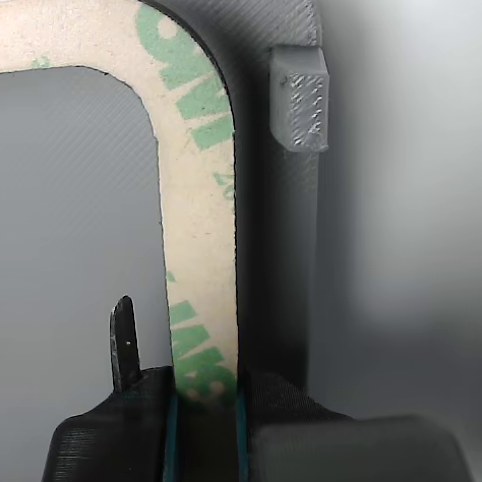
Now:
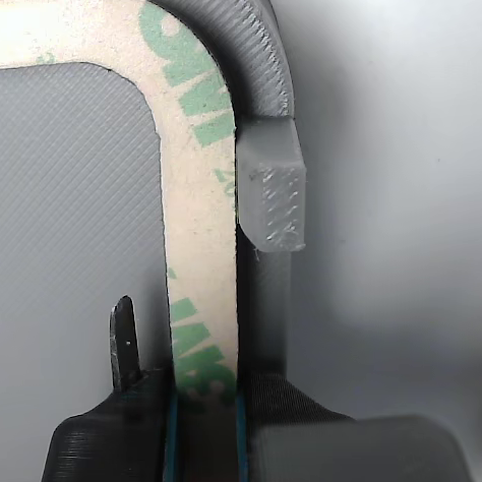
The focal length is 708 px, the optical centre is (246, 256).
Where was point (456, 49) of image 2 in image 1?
[474, 12]
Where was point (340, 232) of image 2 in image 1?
[366, 180]
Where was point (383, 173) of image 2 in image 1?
[408, 125]
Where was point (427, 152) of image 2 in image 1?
[448, 107]
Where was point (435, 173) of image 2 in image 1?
[456, 127]
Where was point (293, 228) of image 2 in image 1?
[318, 129]
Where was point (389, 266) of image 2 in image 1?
[413, 216]
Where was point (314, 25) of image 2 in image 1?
out of view
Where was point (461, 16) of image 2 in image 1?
out of view
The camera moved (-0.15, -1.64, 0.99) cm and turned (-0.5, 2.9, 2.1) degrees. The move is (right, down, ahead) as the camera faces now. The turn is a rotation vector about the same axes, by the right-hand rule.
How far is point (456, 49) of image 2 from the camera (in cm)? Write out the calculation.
In image 1: (474, 12)
Lens distortion: too large to triangulate
Depth by eye ≈ 14.9 cm
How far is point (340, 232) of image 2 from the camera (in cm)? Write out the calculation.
In image 1: (366, 180)
Lens distortion: small
Corrected for the turn = (366, 180) rotated by (0.5, -2.9, -2.1) degrees = (327, 171)
Parallax in y = 171 - 232 = -61 px
Pixels from centre = 171 - 256 = -85 px
Depth = (focal length × move down - pixels from centre × move ahead) / parallax = (708 × (-1.64) - (-85) × 0.99) / (-61) = (-1161.12 - (-84.15)) / (-61) = -1076.97 / (-61) = 17.7 cm
